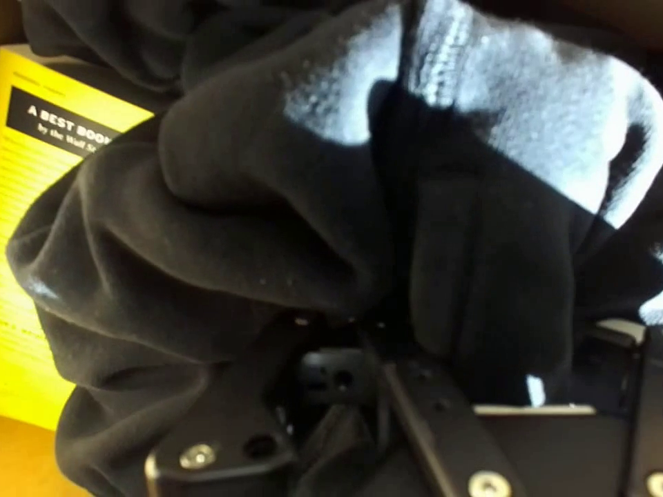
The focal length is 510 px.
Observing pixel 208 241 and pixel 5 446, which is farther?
pixel 5 446

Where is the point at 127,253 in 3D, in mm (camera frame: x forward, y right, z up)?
(127, -49, -1)

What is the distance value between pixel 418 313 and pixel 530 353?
0.079 feet

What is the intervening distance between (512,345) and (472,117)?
48 millimetres

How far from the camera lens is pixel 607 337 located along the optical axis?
4.52 inches

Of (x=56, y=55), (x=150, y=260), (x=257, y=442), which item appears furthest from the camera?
(x=56, y=55)

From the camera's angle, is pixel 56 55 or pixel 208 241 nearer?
pixel 208 241

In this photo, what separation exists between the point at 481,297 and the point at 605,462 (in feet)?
0.122

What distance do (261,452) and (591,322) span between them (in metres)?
0.086

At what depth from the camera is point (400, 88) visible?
103mm

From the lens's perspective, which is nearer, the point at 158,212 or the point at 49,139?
the point at 158,212

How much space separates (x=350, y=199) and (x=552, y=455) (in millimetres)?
60

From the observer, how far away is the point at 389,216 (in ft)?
0.370

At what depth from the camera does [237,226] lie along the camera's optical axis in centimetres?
11.3

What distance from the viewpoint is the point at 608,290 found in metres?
0.122

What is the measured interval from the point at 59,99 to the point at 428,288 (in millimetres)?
219

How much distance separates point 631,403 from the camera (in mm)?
86

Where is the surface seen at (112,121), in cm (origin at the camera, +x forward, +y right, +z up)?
(24.8, -10.3, 6.0)

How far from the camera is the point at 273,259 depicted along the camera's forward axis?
112mm

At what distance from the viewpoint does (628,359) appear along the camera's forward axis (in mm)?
108

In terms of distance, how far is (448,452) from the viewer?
0.074m

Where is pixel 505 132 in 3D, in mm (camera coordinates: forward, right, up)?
(102, 36, 24)

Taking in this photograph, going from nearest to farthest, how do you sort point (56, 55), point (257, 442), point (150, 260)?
1. point (257, 442)
2. point (150, 260)
3. point (56, 55)
